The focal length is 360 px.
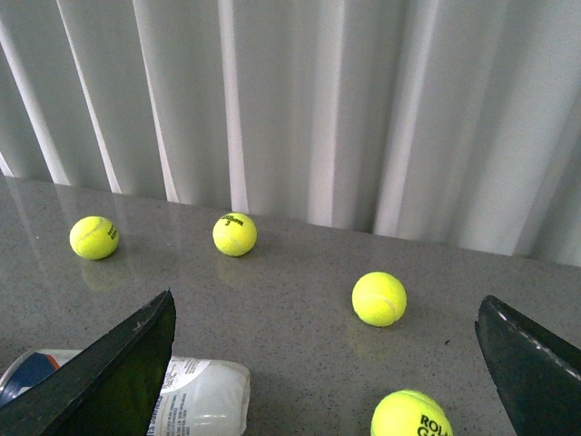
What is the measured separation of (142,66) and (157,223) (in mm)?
273

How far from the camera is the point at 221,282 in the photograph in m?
0.532

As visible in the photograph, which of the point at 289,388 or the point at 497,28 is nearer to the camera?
the point at 289,388

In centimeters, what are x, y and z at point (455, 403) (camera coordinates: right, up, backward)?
(17.2, -18.9, -37.4)

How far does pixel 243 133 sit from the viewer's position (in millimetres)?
613

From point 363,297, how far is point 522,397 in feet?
1.202

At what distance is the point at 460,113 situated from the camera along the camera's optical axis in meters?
0.548

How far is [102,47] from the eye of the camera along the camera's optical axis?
1.989 ft

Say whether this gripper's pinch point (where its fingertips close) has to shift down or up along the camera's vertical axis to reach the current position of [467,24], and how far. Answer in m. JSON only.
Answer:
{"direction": "up", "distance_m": 0.287}

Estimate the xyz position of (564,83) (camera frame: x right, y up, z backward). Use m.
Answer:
(0.358, 0.183, -0.469)

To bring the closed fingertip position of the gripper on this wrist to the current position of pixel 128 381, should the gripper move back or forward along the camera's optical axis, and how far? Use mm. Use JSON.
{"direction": "back", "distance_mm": 22}

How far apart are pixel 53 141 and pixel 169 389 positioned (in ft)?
2.078

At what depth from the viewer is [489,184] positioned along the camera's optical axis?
1.907ft

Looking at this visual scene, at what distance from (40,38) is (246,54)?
0.382 meters

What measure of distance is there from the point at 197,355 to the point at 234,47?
432 mm

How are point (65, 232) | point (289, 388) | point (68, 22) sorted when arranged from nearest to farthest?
point (289, 388), point (68, 22), point (65, 232)

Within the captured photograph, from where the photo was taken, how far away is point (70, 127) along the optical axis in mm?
723

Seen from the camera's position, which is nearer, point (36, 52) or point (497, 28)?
point (497, 28)

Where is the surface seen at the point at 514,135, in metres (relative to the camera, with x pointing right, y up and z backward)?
(0.330, 0.128, -0.529)

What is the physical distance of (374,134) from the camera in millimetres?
606

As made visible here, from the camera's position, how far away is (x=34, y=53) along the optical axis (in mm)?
635

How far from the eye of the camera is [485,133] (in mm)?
560

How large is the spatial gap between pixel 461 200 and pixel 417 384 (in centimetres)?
36.1

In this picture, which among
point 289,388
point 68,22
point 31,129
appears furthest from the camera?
point 31,129

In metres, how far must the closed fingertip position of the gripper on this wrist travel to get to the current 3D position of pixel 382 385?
0.342

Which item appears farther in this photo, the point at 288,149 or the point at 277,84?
the point at 288,149

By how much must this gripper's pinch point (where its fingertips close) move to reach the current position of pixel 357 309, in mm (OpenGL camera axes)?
(75, -87, -354)
